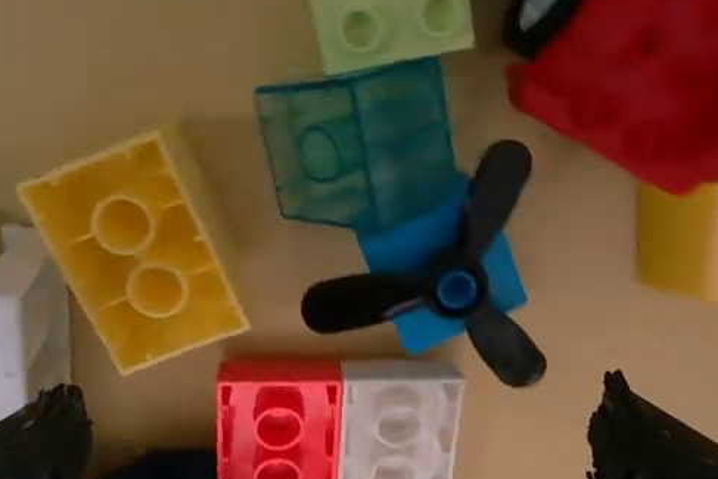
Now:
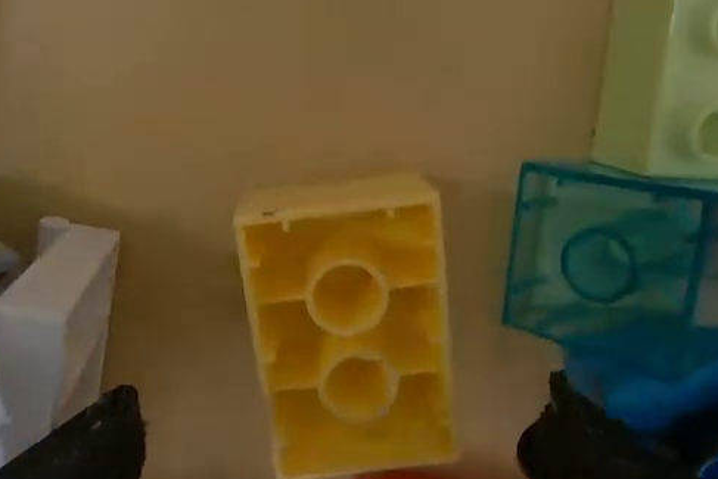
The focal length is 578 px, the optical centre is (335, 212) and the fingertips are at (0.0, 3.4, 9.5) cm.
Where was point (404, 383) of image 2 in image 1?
[193, 280]
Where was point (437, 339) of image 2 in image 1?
[200, 240]
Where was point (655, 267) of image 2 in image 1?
[347, 145]
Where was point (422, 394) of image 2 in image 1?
[216, 285]
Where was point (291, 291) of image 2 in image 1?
[91, 232]
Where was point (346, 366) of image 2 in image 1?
[143, 277]
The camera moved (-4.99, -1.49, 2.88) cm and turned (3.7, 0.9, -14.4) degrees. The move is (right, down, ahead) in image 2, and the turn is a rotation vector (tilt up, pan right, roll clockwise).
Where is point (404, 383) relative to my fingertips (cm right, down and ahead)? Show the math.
Same point in image 1: (193, 280)
Lens distortion: small
Without the rotation = (193, 280) rotated by (-3.7, -0.9, 14.4) degrees = (165, 279)
Disparity in x = 165 - 404 = -239 px
Pixels from centre = 165 - 335 = -170 px
Depth = (focal length * move right - pixels from centre * move ahead) / disparity = (578 * (-4.99) - (-170) * 2.88) / (-239) = (-2884.22 - (-489.6)) / (-239) = -2394.62 / (-239) = 10.0 cm
Right of the camera = (x - centre x) * depth / focal length = (404 - 335) * 10.0 / 578 = 1.2 cm
Down from the camera = (y - centre y) * depth / focal length = (383 - 212) * 10.0 / 578 = 3.0 cm
Offset = (right, down, depth) - fingertips = (1.2, 3.0, 10.0) - (0.0, 3.4, 9.5) = (1.2, -0.4, 0.5) cm
Is that point where the fingertips would close? maybe
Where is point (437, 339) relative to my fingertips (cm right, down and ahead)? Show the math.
Same point in image 1: (200, 240)
Lens distortion: small
Without the rotation = (200, 240) rotated by (-3.7, -0.9, 14.4) degrees = (183, 241)
Disparity in x = 183 - 437 = -254 px
Pixels from centre = 183 - 335 = -152 px
Depth = (focal length * move right - pixels from centre * move ahead) / disparity = (578 * (-4.99) - (-152) * 2.88) / (-254) = (-2884.22 - (-437.76)) / (-254) = -2446.46 / (-254) = 9.6 cm
Right of the camera = (x - centre x) * depth / focal length = (437 - 335) * 9.6 / 578 = 1.7 cm
Down from the camera = (y - centre y) * depth / focal length = (339 - 212) * 9.6 / 578 = 2.1 cm
Offset = (right, down, depth) - fingertips = (1.7, 2.1, 9.6) - (0.0, 3.4, 9.5) = (1.7, -1.3, 0.1) cm
Is that point where the fingertips would close? maybe
